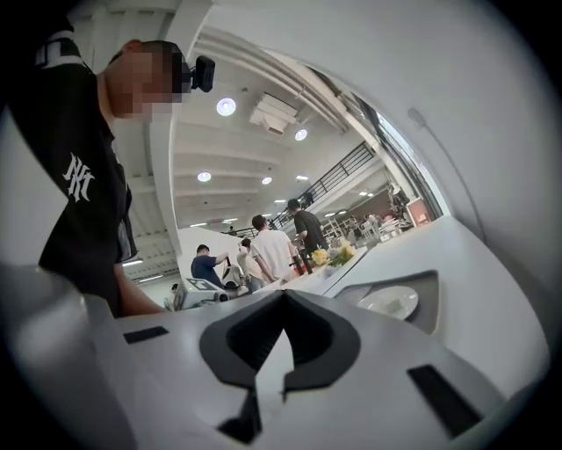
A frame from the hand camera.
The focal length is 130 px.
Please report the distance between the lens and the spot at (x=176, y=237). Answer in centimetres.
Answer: 272.3 centimetres.
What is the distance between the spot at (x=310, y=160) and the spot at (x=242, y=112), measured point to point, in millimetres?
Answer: 3422 millimetres.
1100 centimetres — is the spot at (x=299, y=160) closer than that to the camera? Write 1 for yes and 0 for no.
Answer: 1
